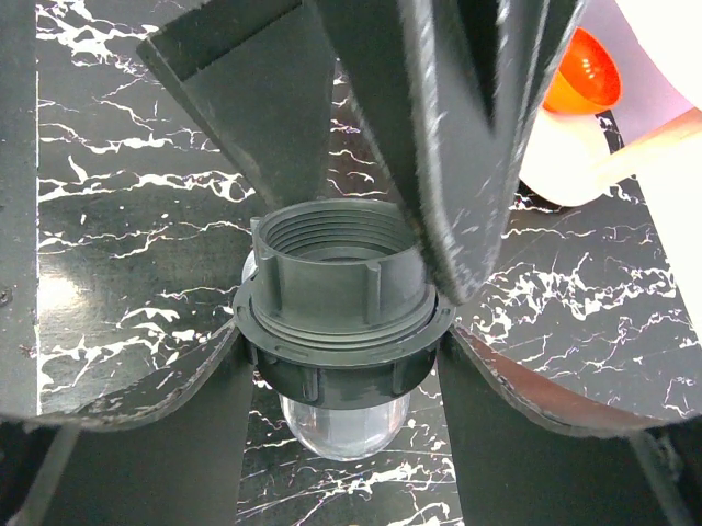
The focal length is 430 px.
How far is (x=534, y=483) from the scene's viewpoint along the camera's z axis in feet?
0.23

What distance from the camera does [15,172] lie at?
298 mm

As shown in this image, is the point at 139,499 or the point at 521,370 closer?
the point at 139,499

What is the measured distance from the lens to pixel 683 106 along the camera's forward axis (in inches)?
21.98

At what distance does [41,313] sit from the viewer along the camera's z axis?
276 mm

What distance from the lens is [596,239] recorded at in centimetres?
52.7

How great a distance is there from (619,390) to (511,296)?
0.17 metres

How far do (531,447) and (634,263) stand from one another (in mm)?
576

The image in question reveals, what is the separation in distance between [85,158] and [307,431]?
28.9 cm

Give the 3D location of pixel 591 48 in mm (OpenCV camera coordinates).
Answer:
(276, -256, 495)

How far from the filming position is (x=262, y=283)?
117 millimetres

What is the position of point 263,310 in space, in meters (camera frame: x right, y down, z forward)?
(-0.025, 0.012, 0.119)

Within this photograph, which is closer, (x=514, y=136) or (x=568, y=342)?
(x=514, y=136)

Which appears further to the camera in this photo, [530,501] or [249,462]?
[249,462]

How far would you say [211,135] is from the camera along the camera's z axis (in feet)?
0.44

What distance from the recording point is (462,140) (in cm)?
7.1

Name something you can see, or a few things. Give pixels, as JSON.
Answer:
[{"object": "ring fitting", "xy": [341, 290]}]
